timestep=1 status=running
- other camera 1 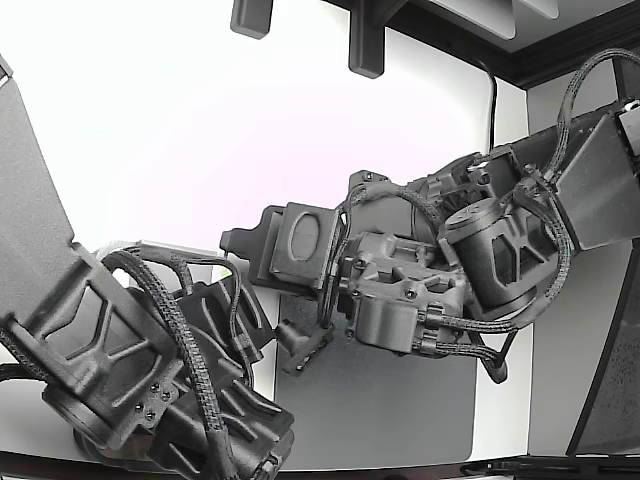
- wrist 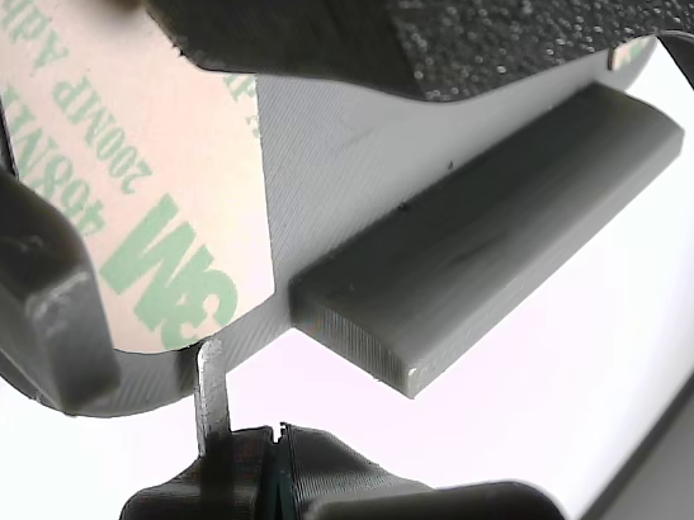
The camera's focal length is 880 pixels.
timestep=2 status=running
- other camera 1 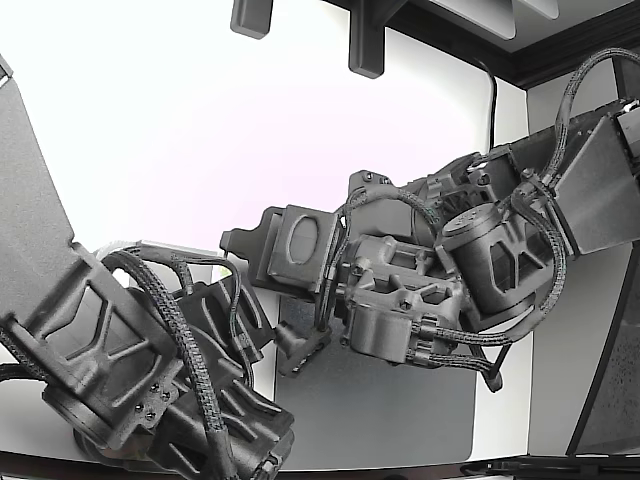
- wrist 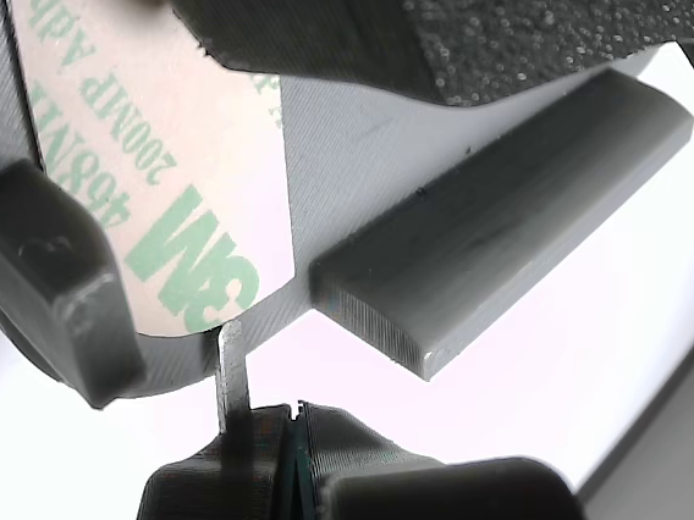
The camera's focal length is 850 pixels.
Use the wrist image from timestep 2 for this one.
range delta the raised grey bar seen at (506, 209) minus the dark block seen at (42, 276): 68 millimeters
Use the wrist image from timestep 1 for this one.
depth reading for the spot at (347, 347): 115 millimeters
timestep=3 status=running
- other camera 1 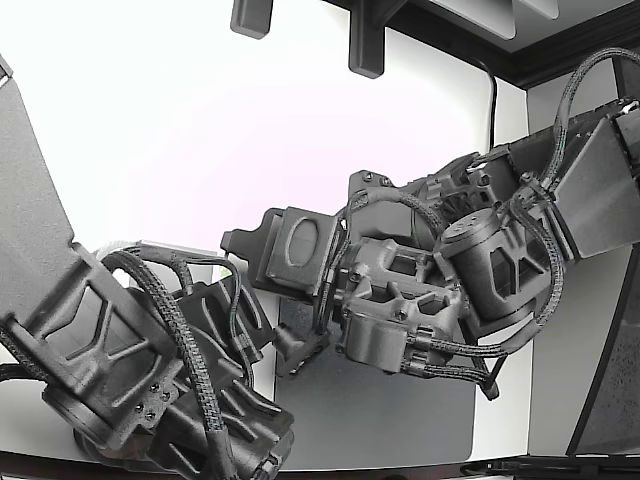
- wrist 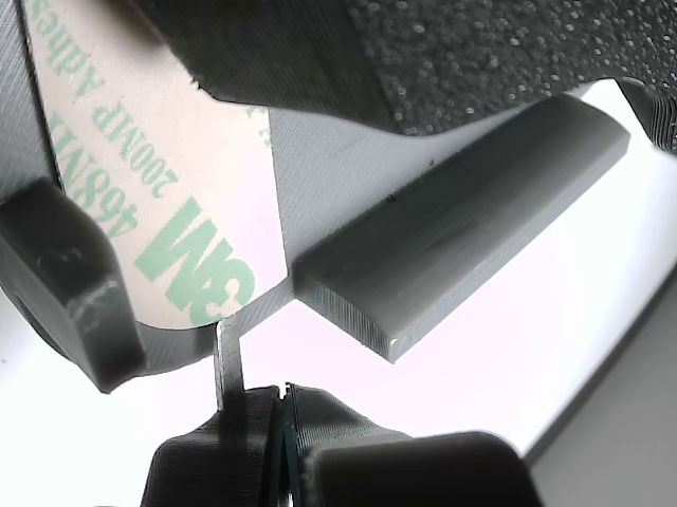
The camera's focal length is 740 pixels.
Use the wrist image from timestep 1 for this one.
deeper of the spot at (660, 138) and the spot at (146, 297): the spot at (660, 138)
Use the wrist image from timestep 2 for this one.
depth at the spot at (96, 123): 77 millimeters
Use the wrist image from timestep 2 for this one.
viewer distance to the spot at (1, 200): 68 millimeters
